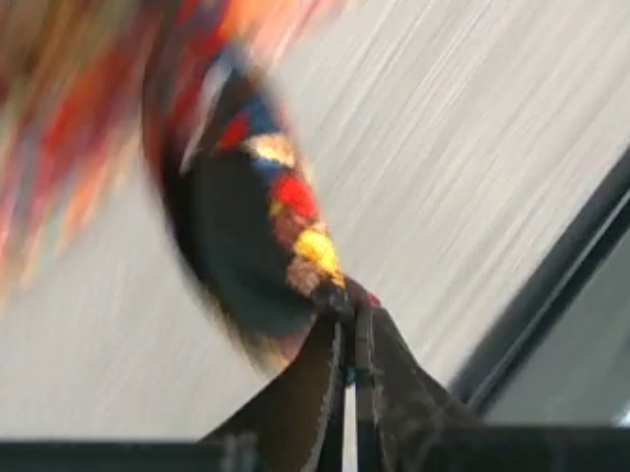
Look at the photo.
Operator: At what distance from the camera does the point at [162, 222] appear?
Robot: 28.6 cm
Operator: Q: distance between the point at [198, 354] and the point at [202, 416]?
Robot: 3.3 cm
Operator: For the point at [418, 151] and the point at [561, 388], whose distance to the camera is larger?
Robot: the point at [561, 388]
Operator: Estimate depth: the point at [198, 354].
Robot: 31.8 cm
